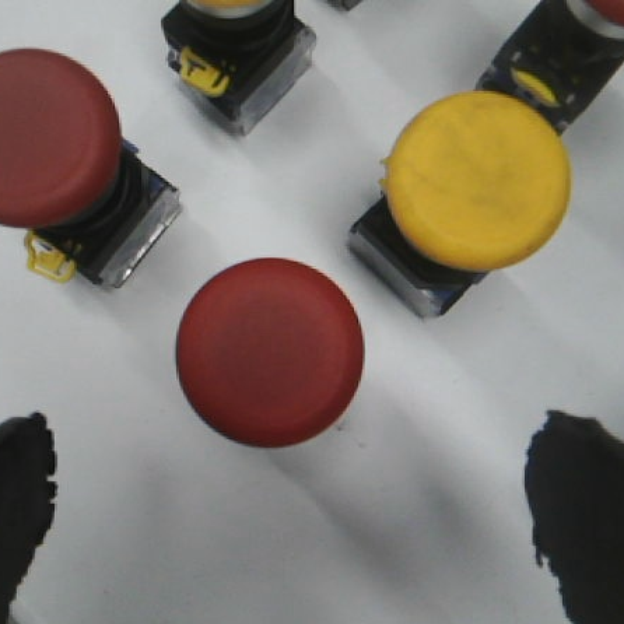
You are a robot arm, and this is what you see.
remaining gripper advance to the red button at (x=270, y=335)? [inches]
1.2 in
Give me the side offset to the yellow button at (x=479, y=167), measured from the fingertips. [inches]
right: 1.5 in
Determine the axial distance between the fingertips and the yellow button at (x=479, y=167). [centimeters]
4.6 cm
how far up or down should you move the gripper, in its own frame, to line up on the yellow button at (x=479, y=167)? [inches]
up: 1.9 in
